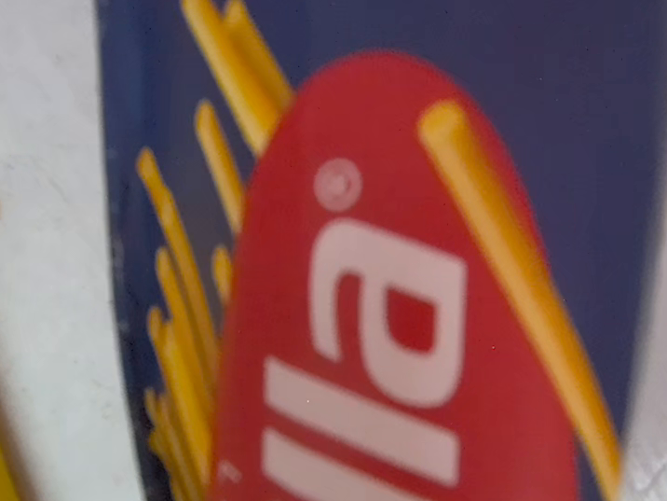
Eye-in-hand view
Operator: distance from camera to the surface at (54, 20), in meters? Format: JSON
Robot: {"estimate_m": 0.140}
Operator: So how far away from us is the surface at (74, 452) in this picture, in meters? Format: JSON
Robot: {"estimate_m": 0.140}
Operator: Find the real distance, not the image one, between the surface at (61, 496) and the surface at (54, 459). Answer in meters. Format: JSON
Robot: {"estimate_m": 0.008}
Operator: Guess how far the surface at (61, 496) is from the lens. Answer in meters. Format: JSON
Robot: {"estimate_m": 0.141}
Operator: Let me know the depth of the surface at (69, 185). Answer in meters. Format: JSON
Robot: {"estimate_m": 0.139}
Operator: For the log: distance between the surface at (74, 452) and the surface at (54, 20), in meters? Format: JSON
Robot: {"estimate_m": 0.087}
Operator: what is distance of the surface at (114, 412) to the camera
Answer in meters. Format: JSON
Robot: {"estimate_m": 0.138}
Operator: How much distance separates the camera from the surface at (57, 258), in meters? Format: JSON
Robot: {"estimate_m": 0.140}
